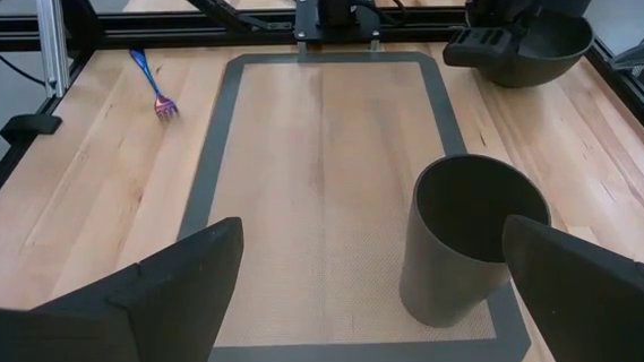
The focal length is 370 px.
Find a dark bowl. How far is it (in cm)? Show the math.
Location: (559, 37)
Opposite edges: (504, 86), (581, 18)
Size in pixels = √((581 - 504)² + (86 - 18)²) = 103 px
Real size ≈ 13.1 cm
Depth = focal length · real size / size in pixels = 370 · 13.1 / 103 = 47.1 cm
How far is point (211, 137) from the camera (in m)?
0.422
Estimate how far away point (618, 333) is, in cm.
6.9
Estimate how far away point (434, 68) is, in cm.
50.8
